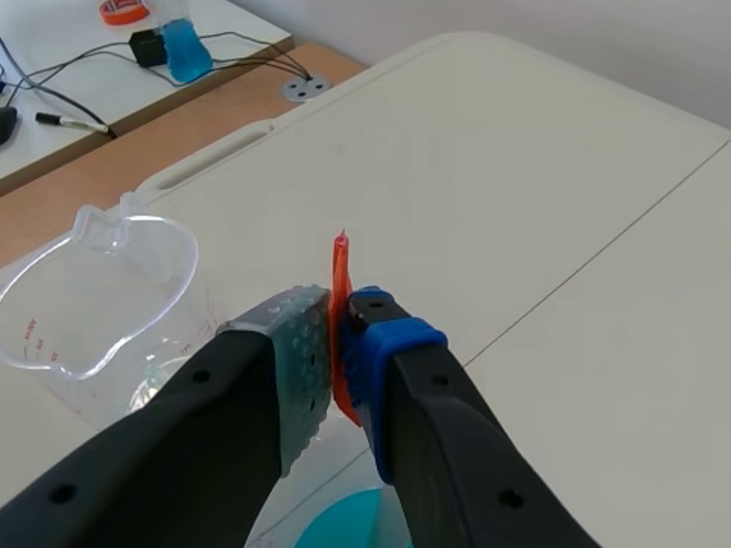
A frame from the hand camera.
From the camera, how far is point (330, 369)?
13.0 cm from the camera.

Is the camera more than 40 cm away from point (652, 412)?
no

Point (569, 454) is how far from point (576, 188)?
It's about 19.2 cm.

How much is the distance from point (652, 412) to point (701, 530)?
Just about 5.8 cm.

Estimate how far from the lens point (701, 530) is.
24.4 cm.

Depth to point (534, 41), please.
I'd say 68.0 cm.

